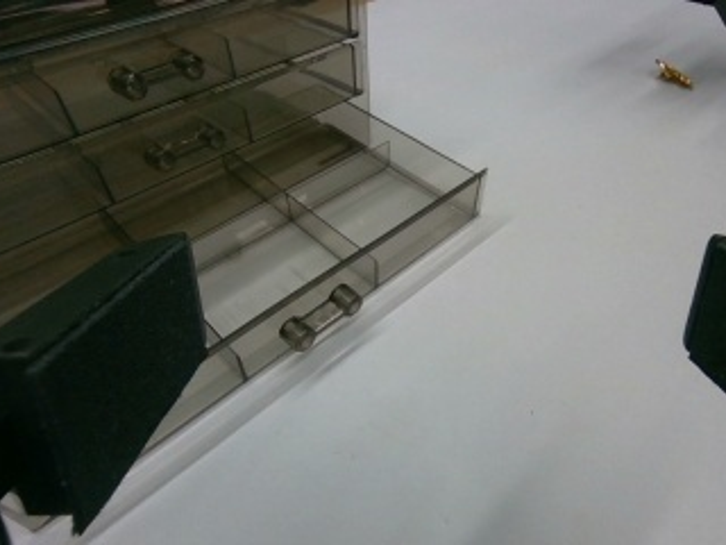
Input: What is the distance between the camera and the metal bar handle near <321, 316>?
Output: 205 mm
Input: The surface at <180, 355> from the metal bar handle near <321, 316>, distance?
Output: 120 mm
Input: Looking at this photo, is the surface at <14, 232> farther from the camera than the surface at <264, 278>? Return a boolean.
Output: False
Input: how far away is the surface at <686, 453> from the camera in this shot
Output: 168 mm
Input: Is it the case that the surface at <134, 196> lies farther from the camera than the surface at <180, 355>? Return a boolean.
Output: True
